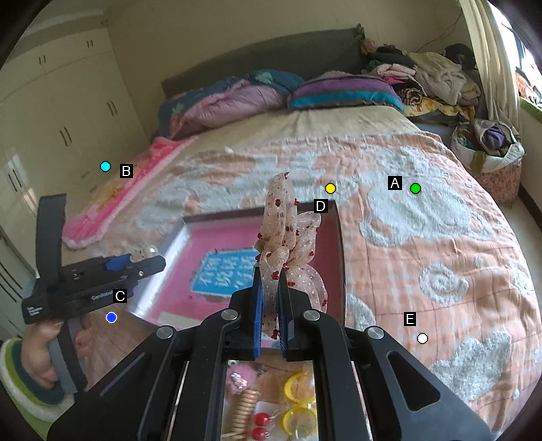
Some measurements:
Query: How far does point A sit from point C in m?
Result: Roughly 0.644 m.
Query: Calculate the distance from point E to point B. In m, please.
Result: Roughly 2.840 m.
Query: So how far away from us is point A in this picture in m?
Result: Roughly 0.336 m.
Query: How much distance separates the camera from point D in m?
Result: Roughly 0.409 m.
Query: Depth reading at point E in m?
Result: Roughly 0.154 m.
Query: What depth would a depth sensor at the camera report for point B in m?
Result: Roughly 1.848 m.
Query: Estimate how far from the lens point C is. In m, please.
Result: Roughly 0.278 m.
